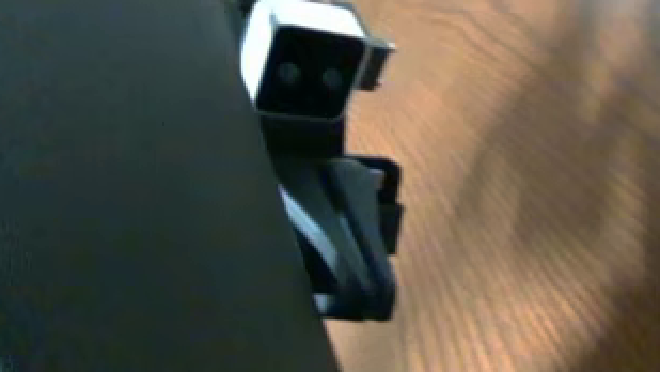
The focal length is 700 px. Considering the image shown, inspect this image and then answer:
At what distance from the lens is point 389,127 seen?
674mm

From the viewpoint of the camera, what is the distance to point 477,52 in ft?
1.771

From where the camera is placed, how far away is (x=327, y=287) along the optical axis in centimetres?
26.4

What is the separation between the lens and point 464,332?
1.219 feet

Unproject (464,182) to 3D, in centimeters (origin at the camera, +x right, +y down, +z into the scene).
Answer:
(9.1, -0.2, 46.1)

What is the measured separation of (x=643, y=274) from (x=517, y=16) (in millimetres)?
288

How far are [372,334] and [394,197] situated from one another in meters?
0.191

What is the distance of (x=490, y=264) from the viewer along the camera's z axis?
0.377m

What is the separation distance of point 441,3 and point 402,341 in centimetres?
38.3

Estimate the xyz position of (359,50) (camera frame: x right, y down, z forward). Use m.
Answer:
(0.013, -0.054, 0.286)

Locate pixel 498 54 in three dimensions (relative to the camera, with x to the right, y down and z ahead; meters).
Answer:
(0.123, -0.095, 0.501)

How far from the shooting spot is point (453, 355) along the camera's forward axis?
14.56 inches

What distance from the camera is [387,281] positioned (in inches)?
9.75

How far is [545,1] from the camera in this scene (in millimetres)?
466

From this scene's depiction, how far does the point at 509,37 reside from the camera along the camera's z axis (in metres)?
0.494
